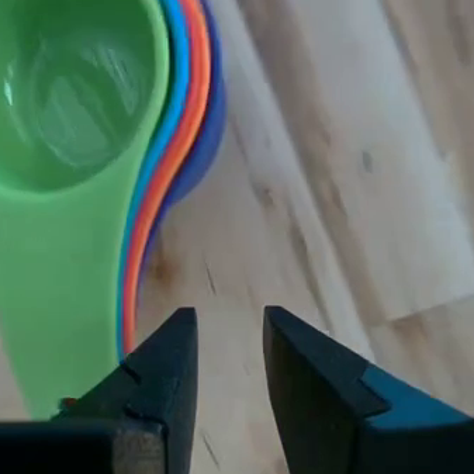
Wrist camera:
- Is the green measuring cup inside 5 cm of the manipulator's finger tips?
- no
